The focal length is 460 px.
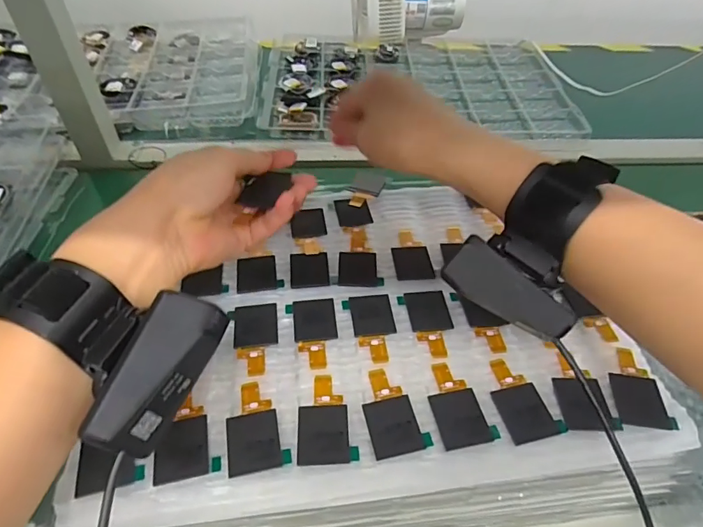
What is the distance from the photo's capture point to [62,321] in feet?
0.63

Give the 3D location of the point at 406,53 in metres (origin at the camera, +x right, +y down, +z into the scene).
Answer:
(0.091, -0.350, 0.770)

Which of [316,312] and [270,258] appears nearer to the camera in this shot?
[316,312]

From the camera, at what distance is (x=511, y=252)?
0.814 feet

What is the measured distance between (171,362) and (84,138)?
45.7 cm

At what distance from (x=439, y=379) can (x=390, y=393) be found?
32mm

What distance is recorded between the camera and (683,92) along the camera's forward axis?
85.5cm

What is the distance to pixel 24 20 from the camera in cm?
43.8

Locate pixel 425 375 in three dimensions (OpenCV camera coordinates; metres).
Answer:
(0.045, 0.068, 0.280)

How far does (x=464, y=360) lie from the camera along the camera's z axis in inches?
11.30

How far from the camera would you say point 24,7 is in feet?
1.42

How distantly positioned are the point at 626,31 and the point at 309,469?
1317 millimetres

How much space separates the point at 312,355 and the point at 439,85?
22.30 inches

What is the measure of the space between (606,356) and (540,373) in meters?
0.05

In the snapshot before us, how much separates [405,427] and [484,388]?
5.5 centimetres

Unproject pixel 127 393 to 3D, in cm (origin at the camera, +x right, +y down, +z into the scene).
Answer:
(-9.1, 5.3, 18.8)

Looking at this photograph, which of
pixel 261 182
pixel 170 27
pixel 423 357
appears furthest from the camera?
pixel 170 27

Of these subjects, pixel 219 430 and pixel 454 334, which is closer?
pixel 219 430

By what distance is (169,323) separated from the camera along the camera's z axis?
202 millimetres

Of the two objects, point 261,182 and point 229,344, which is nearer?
point 229,344

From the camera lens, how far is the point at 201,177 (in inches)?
10.03

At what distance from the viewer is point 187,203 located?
0.814 feet

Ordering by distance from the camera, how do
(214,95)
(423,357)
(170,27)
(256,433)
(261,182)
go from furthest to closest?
1. (170,27)
2. (214,95)
3. (261,182)
4. (423,357)
5. (256,433)
